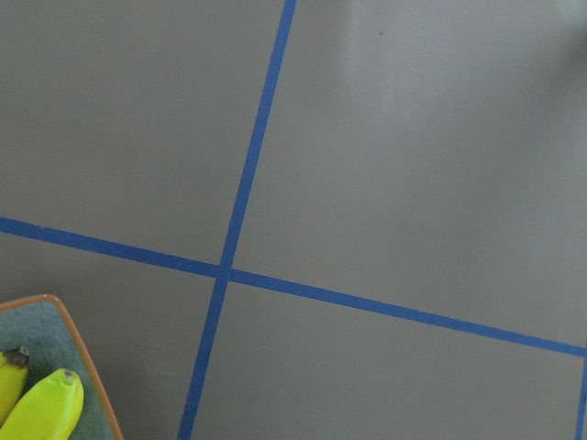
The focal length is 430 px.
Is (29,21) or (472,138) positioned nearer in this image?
(29,21)

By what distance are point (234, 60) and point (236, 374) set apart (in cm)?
25.5

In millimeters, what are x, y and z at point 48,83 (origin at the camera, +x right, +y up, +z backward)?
(-178, 100, -308)

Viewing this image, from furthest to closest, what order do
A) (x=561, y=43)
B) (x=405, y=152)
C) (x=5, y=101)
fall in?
(x=561, y=43) > (x=405, y=152) > (x=5, y=101)

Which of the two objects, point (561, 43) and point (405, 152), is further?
point (561, 43)

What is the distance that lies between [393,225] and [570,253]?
0.217 metres

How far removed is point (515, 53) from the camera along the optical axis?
0.448 m

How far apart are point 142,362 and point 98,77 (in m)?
0.216

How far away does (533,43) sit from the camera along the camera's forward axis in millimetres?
457

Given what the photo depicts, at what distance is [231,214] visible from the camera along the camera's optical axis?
1.127 feet

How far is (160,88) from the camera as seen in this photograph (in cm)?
33.2

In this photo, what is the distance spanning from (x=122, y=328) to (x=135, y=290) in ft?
0.096

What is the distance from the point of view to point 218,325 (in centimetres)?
33.5

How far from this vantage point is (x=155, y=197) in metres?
0.326

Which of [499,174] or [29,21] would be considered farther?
[499,174]

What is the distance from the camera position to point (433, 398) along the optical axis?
39.1cm

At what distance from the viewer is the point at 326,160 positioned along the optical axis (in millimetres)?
372

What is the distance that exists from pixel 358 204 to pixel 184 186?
5.92 inches

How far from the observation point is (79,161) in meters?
0.311

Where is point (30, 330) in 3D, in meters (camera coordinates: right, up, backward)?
(-0.152, -0.063, -0.246)

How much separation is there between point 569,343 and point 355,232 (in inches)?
10.72

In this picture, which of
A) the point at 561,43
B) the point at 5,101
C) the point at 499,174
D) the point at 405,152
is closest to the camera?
the point at 5,101

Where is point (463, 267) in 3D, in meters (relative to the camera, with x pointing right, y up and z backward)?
(0.164, -0.044, -0.410)
